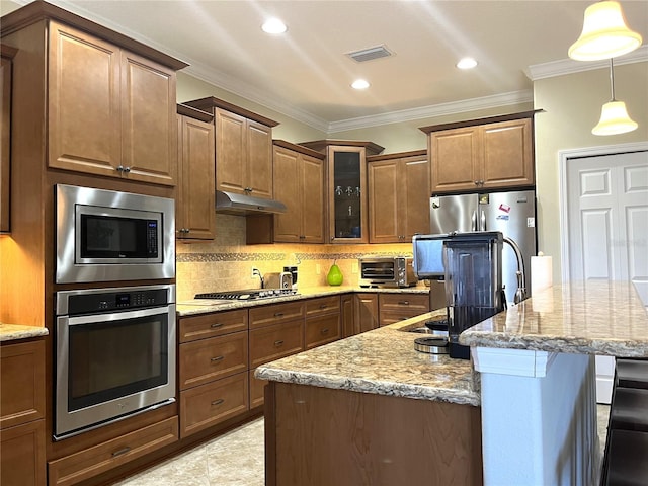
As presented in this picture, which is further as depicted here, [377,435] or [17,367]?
[17,367]

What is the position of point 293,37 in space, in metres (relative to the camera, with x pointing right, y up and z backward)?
(-0.22, 1.49, -3.70)

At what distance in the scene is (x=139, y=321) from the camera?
290cm

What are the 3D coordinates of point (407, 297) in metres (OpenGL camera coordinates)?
(0.80, -0.52, -4.89)

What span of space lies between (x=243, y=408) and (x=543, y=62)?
12.0 ft

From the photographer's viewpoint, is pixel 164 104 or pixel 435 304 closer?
pixel 164 104

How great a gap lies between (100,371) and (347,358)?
176 cm

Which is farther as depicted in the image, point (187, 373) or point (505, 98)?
point (505, 98)

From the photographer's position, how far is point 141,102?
9.80 feet

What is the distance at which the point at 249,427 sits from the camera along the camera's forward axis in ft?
12.1

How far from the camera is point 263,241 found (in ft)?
15.3

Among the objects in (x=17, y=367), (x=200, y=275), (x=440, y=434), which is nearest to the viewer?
(x=440, y=434)

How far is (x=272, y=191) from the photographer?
15.0ft

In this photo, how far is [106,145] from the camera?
2.77 meters

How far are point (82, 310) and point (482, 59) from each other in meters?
3.50

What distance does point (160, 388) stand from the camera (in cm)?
304

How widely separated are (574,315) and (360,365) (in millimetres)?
570

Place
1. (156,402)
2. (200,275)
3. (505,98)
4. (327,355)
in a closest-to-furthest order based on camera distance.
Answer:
(327,355), (156,402), (200,275), (505,98)

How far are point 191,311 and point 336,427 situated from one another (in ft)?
6.83

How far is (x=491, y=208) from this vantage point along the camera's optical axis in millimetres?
4523

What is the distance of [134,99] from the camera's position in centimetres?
294

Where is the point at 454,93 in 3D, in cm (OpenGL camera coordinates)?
(128, 147, -503)

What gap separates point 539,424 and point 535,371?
0.12 m
